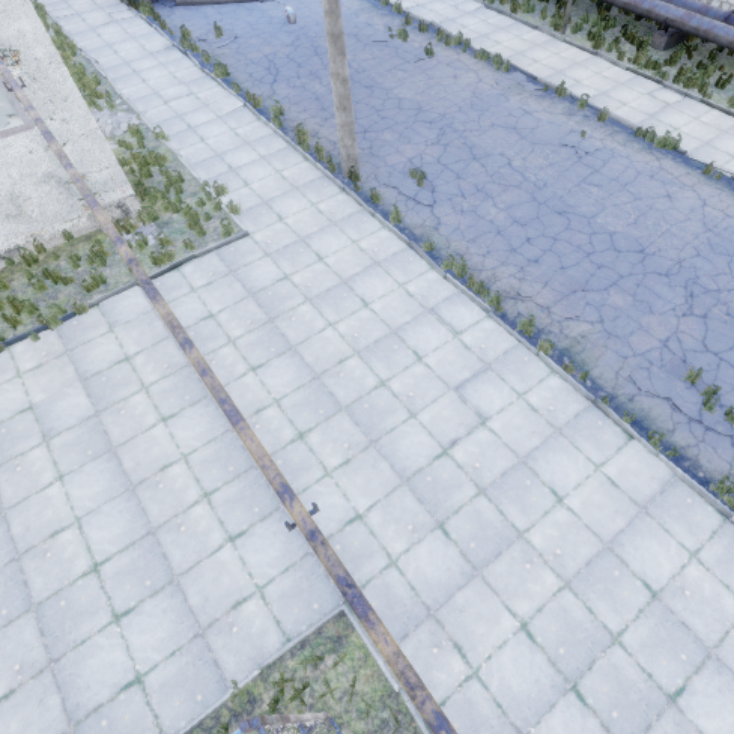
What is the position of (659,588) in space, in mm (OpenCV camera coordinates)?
(4726, 3585, 7292)

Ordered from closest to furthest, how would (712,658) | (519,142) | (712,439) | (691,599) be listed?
(712,658) < (691,599) < (712,439) < (519,142)

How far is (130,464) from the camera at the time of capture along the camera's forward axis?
947 cm

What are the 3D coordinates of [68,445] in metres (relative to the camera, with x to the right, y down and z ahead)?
(-5.76, 1.56, 9.81)

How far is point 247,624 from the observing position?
7616 mm

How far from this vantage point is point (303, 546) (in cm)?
824

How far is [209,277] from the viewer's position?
12.3 meters

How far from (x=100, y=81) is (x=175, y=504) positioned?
17114mm

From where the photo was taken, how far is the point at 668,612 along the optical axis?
23.2 ft

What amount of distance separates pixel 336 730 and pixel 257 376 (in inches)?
254

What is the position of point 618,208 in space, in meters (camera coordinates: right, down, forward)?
(6.89, -4.31, 12.75)

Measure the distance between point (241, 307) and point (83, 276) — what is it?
431 cm

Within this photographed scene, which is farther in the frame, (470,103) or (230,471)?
(470,103)

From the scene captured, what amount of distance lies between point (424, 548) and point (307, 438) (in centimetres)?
307

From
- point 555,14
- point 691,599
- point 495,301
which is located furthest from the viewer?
point 555,14

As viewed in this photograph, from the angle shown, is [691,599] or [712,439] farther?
[712,439]

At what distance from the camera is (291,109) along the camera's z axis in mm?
16867

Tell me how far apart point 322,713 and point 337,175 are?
43.0 feet

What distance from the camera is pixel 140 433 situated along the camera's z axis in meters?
9.84

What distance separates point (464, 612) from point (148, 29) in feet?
82.2

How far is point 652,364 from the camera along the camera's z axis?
9.76 metres

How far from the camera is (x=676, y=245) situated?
463 inches

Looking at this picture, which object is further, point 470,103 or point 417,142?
point 470,103
